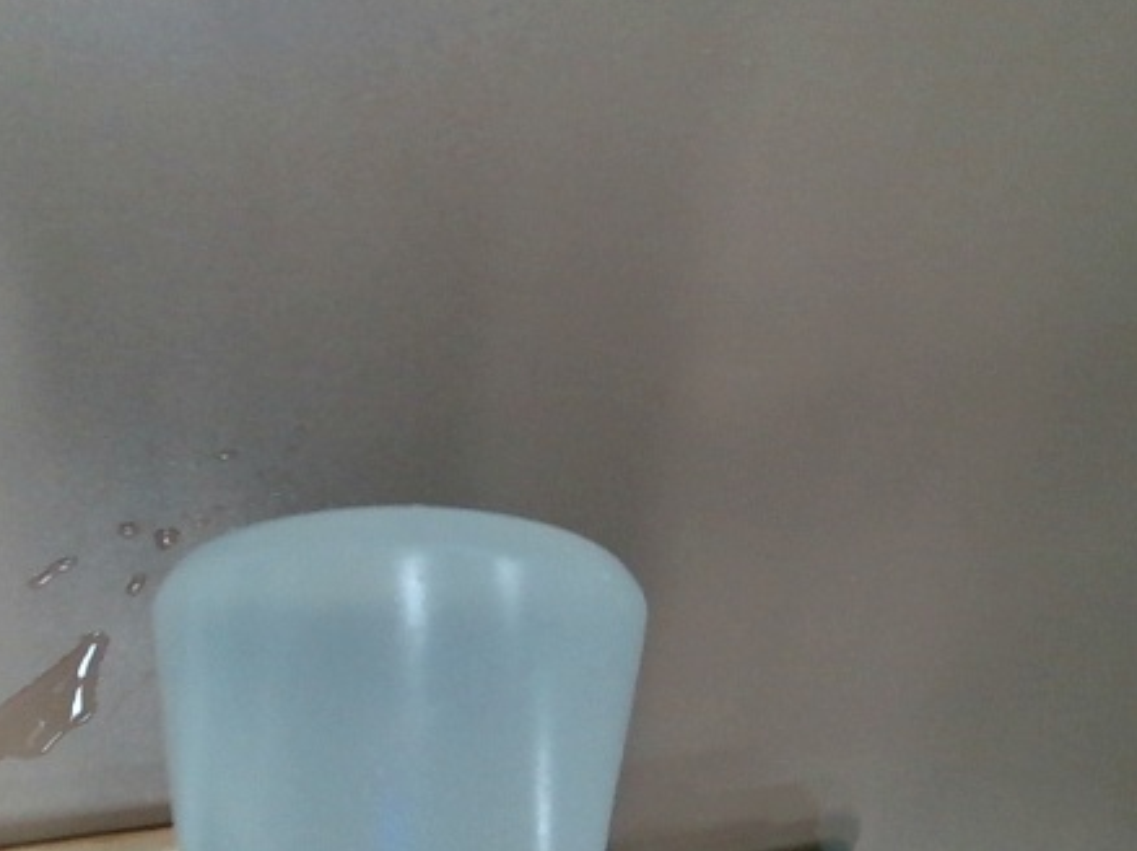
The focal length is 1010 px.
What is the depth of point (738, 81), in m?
0.306
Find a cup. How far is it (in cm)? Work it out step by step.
Location: (401, 683)
Endpoints: (175, 825), (608, 825)
Size in pixels = 608 - 175 = 433 px
Physical size: about 5.1 cm
Depth = focal length * physical size / size in pixels = 1010 * 5.1 / 433 = 11.9 cm
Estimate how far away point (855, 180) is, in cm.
33.3
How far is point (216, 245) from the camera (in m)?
0.290
